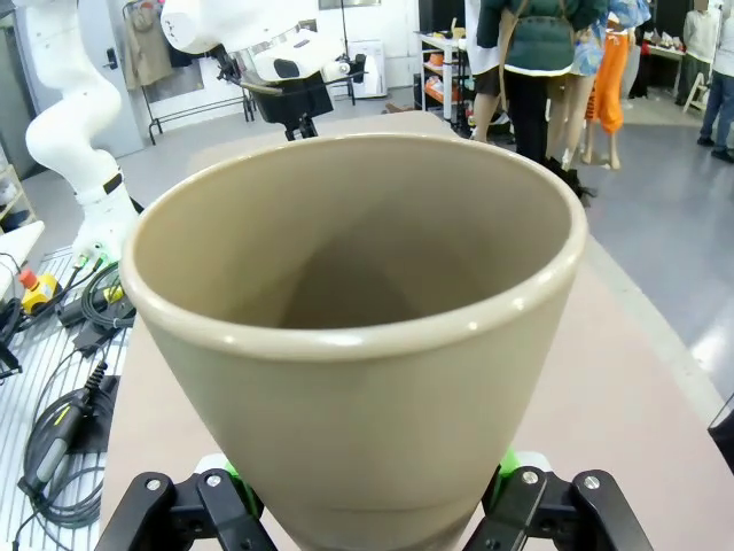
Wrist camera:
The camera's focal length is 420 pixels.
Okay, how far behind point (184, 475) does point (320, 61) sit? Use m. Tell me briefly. 0.05 m farther.
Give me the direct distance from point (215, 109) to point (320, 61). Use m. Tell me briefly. roughly 3.79 m
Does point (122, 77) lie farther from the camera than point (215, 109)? No.
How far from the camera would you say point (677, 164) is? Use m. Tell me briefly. Roughly 2.48 m from the viewpoint.
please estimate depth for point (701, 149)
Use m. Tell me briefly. Point (701, 149) sits about 2.73 m away.
